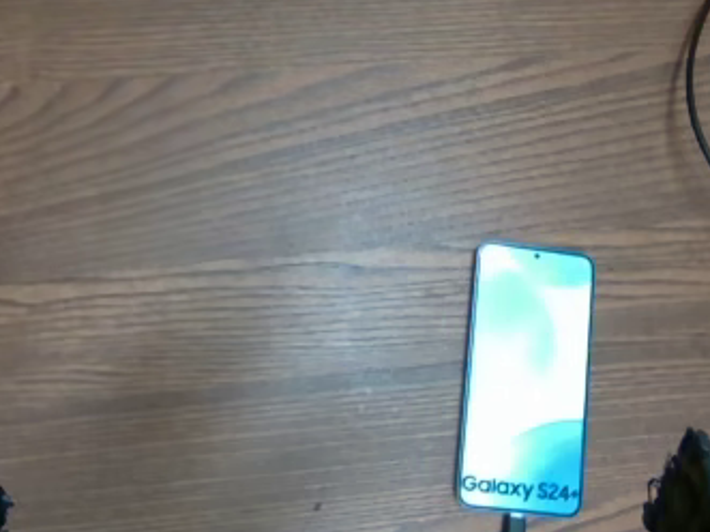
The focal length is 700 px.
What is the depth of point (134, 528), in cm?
38.9
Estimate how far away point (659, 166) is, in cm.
46.1
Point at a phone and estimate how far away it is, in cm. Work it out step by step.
Pixel: (522, 445)
Endpoints: (517, 511), (540, 248)
Apparent size = √((540 − 517)² + (511 − 248)²) = 264 px
Real size ≈ 15.7 cm
Distance = focal length × real size ÷ apparent size = 700 × 15.7 ÷ 264 = 41.6 cm
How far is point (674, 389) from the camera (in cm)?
43.7
